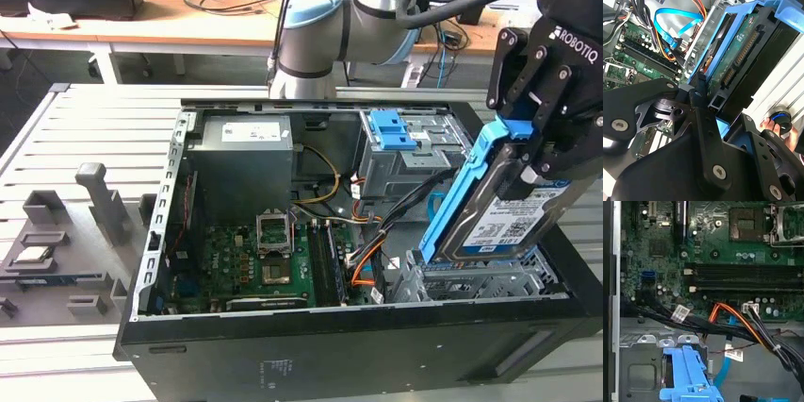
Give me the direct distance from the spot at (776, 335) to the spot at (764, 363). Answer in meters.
0.04 m
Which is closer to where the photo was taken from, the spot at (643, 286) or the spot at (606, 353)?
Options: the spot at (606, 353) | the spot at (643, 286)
the spot at (606, 353)
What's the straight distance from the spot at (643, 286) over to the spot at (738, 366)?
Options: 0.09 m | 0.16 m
0.16 m
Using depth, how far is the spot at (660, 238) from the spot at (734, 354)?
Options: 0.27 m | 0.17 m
0.17 m
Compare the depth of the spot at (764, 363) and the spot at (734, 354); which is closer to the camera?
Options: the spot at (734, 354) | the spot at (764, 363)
the spot at (734, 354)
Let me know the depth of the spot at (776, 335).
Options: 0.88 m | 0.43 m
0.43 m
